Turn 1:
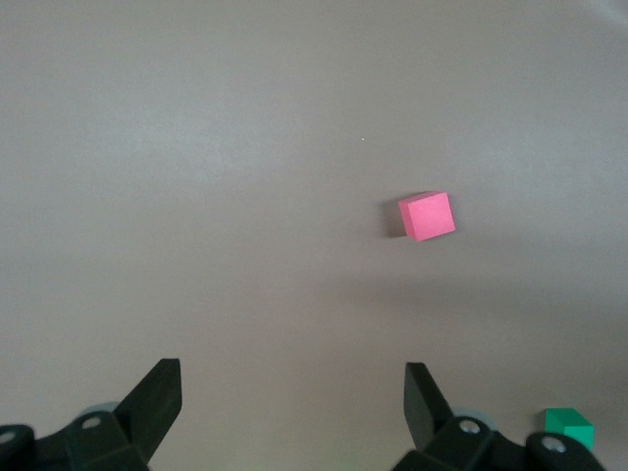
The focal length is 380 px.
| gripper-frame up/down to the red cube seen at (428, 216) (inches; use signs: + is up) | 2.4 |
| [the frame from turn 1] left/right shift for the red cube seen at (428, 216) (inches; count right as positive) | 6.8 |
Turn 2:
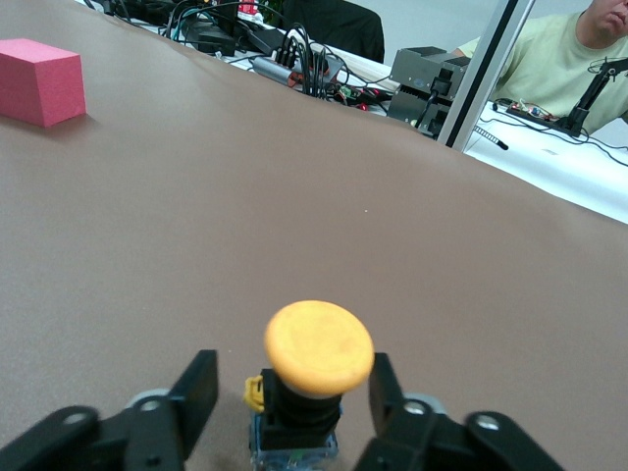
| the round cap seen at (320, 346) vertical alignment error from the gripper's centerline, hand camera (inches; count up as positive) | 1.1 |
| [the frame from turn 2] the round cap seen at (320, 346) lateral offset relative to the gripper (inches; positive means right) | 0.5 |
